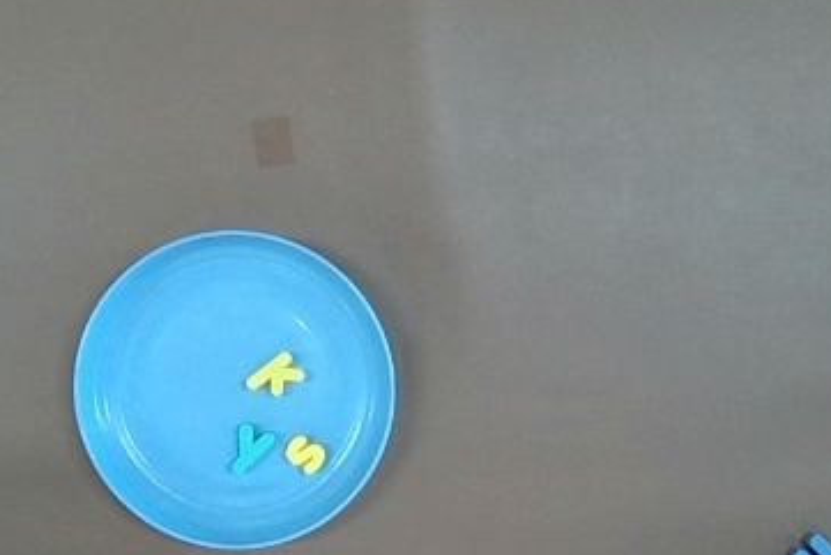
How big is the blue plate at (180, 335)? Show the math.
Actual size: about 19.8 cm
Edges: (74, 389), (394, 389)
Size in the image = 394 - 74 = 320 px
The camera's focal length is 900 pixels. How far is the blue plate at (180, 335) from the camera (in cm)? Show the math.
Distance = focal length * actual size / size in the image = 900 * 19.8 / 320 = 55.7 cm
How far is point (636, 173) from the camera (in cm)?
55.8
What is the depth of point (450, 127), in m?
0.556
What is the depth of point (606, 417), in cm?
57.5
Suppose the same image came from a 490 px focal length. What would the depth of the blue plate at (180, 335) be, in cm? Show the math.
Distance = focal length * actual size / size in the image = 490 * 19.8 / 320 = 30.3 cm
